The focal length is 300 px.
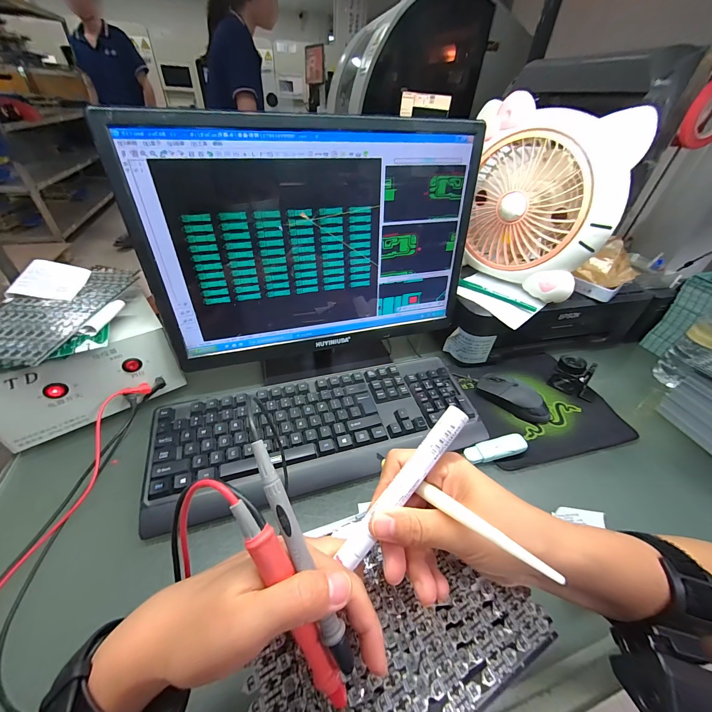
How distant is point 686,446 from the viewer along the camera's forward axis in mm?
462

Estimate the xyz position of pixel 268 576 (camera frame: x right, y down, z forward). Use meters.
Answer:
(-0.044, 0.111, 0.153)

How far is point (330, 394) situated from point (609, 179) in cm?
47.7

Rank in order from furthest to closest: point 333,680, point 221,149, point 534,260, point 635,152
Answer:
point 534,260 → point 635,152 → point 221,149 → point 333,680

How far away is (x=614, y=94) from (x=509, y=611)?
208.0 cm

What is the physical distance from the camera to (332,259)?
1.372 feet

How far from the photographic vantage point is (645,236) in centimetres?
126.9

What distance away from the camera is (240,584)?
154 millimetres

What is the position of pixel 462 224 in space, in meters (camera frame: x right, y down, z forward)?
(0.159, -0.196, 0.454)

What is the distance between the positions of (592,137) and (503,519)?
1.650 ft

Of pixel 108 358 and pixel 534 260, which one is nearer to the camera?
pixel 108 358

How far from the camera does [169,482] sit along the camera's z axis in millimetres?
340

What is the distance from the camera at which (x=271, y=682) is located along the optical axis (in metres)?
0.18

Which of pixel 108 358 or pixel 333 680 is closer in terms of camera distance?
pixel 333 680

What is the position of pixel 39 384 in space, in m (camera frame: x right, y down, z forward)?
(-0.370, 0.034, 0.355)

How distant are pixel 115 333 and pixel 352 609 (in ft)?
1.36

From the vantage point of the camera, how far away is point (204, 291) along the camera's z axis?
0.39 meters

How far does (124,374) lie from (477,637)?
473 mm

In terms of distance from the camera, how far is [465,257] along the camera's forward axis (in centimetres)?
57.4

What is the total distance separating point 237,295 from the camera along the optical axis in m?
0.40

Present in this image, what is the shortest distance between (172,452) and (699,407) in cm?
73.0

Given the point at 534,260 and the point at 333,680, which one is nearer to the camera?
the point at 333,680

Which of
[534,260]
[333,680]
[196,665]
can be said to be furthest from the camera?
[534,260]
